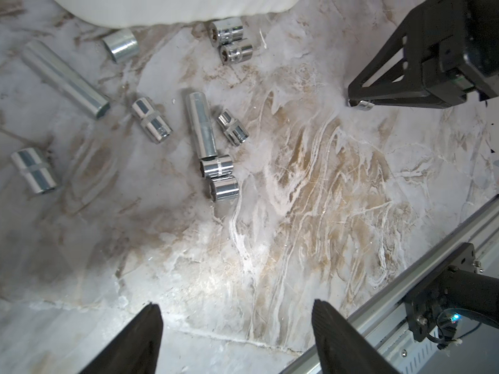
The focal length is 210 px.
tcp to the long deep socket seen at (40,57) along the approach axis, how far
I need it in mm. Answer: Around 85 mm.
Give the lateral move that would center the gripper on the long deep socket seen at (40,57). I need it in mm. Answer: Left: 118 mm.
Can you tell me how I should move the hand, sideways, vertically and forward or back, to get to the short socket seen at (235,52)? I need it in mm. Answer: Left: 2 mm / up: 109 mm / forward: 150 mm.
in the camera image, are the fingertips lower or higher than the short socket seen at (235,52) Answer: Lower.
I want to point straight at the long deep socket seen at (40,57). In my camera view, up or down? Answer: Up.
